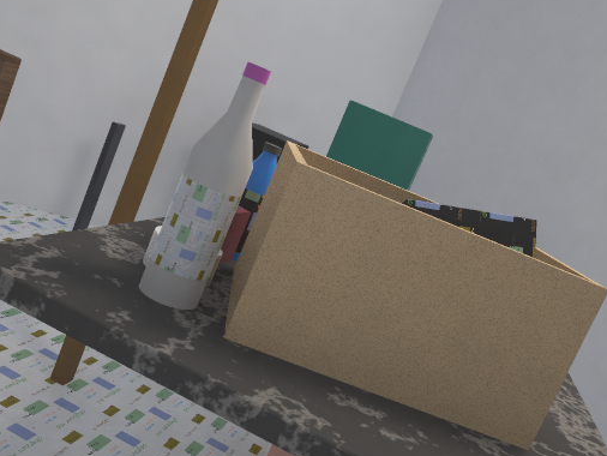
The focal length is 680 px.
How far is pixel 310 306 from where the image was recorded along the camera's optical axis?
0.789 m

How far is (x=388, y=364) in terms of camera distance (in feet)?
2.655

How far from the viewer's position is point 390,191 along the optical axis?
1059mm

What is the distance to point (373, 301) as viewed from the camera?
31.20 inches

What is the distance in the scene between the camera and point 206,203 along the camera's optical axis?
79.2 cm

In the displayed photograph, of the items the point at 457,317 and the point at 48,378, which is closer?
the point at 457,317

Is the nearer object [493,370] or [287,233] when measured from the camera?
[287,233]

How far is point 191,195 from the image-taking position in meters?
0.793

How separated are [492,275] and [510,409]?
6.75 inches

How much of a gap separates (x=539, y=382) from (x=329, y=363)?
0.256m

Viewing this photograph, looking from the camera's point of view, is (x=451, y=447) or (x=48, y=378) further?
(x=48, y=378)

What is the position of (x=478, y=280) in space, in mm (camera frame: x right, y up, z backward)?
(203, -61, -795)

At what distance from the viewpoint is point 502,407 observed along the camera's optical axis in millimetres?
830

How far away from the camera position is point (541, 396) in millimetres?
830

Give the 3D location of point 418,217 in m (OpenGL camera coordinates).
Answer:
(0.130, 0.012, -0.775)

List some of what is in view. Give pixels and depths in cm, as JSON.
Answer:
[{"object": "bottle", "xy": [205, 202], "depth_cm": 79.1}]

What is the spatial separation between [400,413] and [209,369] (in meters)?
0.237

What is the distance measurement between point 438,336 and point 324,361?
137 mm
